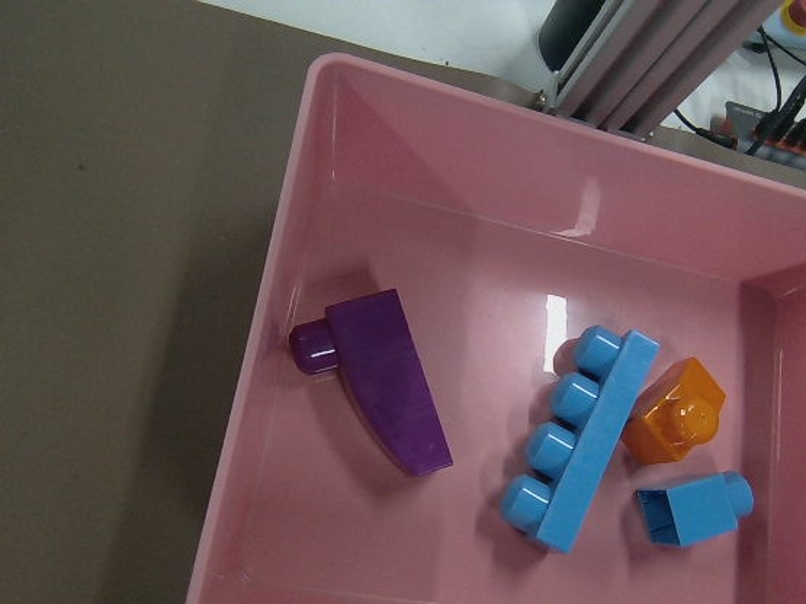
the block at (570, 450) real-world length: 4.7 inches
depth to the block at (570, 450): 13.9 inches
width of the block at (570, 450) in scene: 1.4 inches
